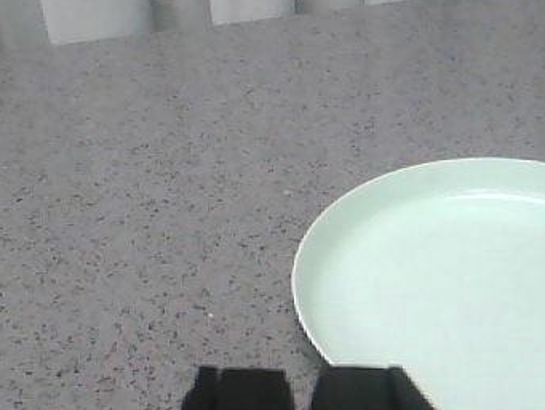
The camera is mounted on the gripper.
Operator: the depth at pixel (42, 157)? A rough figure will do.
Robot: Its depth is about 20 inches.
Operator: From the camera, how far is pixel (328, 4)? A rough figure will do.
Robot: Depth: 27 inches.
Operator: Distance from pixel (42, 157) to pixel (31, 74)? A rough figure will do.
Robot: About 5 inches apart.
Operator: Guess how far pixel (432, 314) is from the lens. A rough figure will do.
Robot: About 14 inches from the camera.
